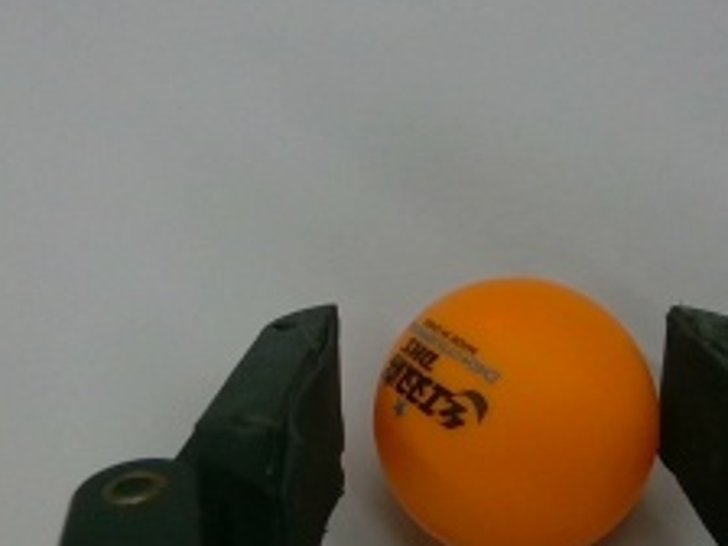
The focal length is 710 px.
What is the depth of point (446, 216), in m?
0.137
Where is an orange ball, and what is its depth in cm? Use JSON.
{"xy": [515, 420], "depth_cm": 7.9}
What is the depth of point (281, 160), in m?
0.142
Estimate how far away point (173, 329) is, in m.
0.127
